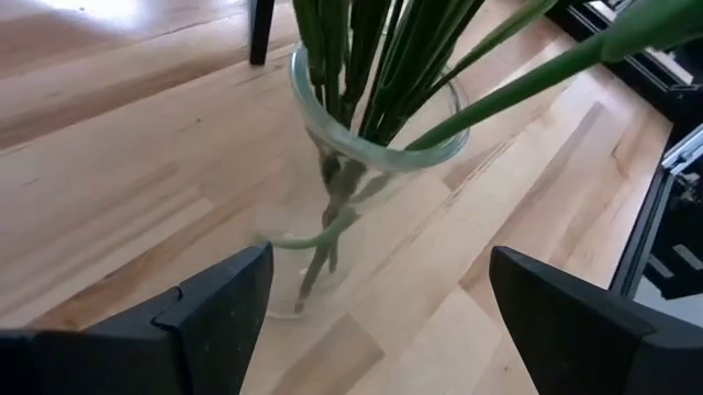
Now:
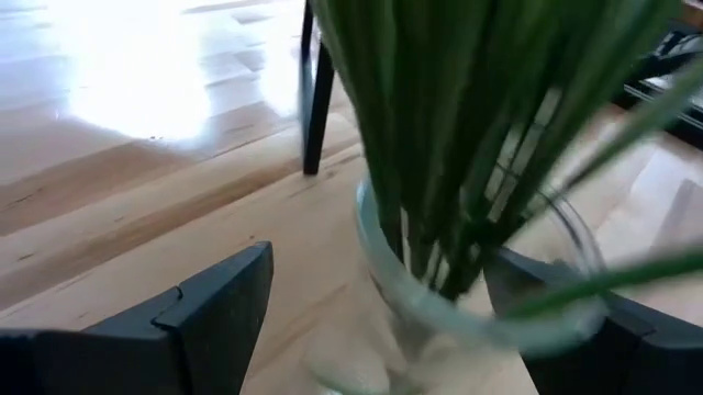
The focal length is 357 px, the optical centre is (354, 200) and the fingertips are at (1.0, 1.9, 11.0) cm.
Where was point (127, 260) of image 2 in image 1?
[71, 134]
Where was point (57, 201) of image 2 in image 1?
out of view
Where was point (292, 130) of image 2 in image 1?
[238, 17]
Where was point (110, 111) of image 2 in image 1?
out of view
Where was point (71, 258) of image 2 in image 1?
[4, 129]
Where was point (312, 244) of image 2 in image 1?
[258, 130]
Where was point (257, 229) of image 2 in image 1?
[204, 114]
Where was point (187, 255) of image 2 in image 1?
[134, 133]
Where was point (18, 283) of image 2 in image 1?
out of view
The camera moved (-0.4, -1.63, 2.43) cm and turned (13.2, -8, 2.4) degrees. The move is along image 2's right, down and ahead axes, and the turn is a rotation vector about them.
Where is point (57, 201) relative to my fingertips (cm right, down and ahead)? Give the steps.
In image 1: out of view, so can't triangulate
Depth: about 21.1 cm
Right of the camera: about -17.8 cm
Down from the camera: about 0.0 cm
From the fingertips = (right, down, depth) - fingertips = (-17.8, 0.0, 21.1) - (1.0, 1.9, 11.0) = (-18.8, -1.9, 10.1) cm
Between the fingers? no
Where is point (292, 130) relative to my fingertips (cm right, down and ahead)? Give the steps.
In image 1: (238, 17)
Lens distortion: small, but the shift is too small to rely on once the turn is undone
Depth: about 30.3 cm
Right of the camera = (x - centre x) * depth / focal length = (292 - 354) * 30.3 / 357 = -5.3 cm
Down from the camera = (y - centre y) * depth / focal length = (130 - 200) * 30.3 / 357 = -5.9 cm
From the fingertips = (right, down, depth) - fingertips = (-5.3, -5.9, 30.3) - (1.0, 1.9, 11.0) = (-6.3, -7.8, 19.3) cm
Between the fingers? no
